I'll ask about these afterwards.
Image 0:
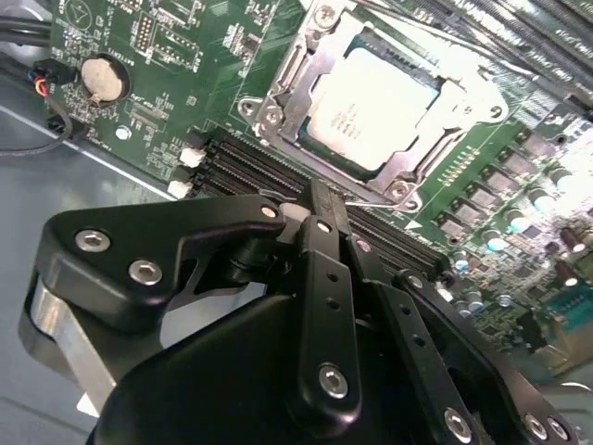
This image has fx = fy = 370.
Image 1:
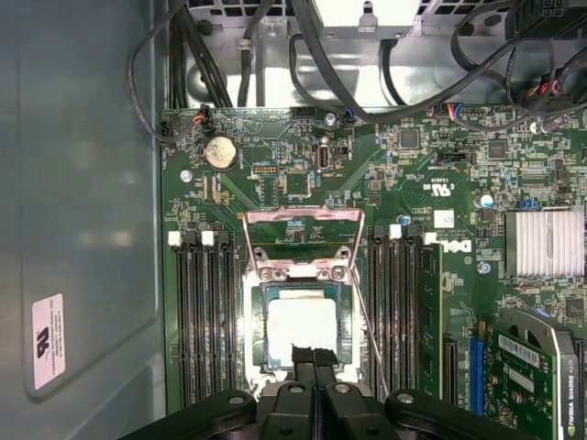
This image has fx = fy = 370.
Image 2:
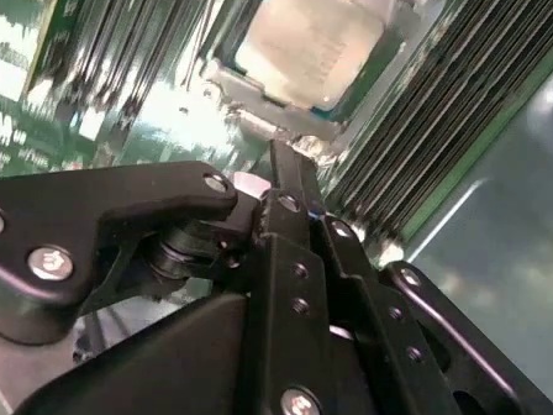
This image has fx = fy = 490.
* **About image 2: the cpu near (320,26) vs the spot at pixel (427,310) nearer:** the spot at pixel (427,310)
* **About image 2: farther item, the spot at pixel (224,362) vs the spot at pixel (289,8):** the spot at pixel (289,8)
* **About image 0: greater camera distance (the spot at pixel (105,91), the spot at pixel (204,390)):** the spot at pixel (105,91)
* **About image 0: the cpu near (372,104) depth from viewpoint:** 15.7 cm
